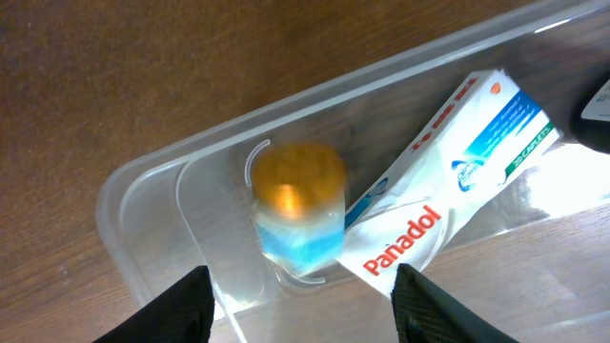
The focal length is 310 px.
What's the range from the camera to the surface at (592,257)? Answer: Roughly 7.8 inches.
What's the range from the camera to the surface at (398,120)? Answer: Roughly 7.1 inches.
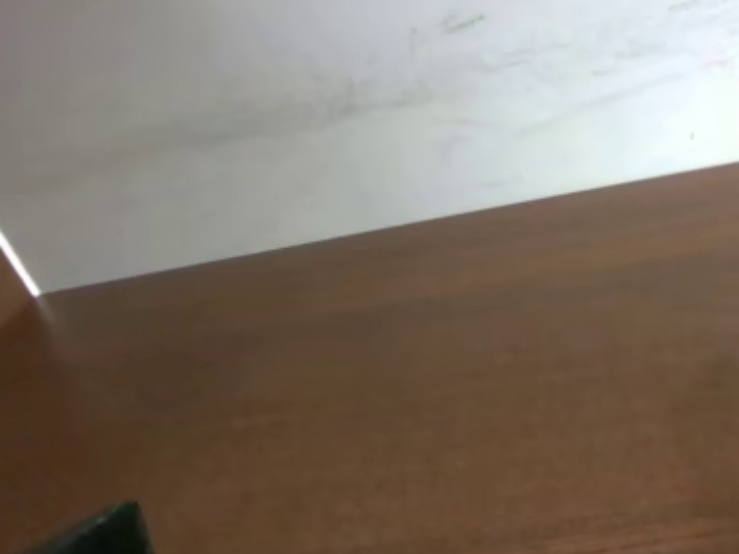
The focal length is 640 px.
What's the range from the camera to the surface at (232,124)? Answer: Roughly 25.2 inches.
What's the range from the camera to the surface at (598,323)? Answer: Roughly 16.0 inches.
